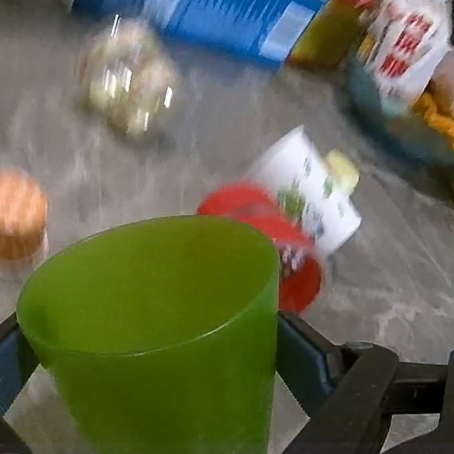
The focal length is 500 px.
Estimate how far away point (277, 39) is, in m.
0.619
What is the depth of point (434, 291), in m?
0.430
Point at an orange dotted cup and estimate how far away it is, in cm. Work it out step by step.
Location: (4, 217)
Endpoints: (1, 274), (3, 169)
Span in pixels = √((3 − 1)² + (274 − 169)²) = 105 px
True span ≈ 5.4 cm
Depth = focal length × true span / span in pixels = 500 × 5.4 / 105 = 25.7 cm
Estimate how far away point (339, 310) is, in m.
0.344
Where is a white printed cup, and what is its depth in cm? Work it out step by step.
Location: (290, 169)
Endpoints: (270, 147), (352, 233)
Span in pixels = √((352 − 270)² + (233 − 147)²) = 119 px
True span ≈ 8.3 cm
Depth = focal length × true span / span in pixels = 500 × 8.3 / 119 = 34.9 cm
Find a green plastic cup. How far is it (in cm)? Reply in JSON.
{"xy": [153, 320], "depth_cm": 16.0}
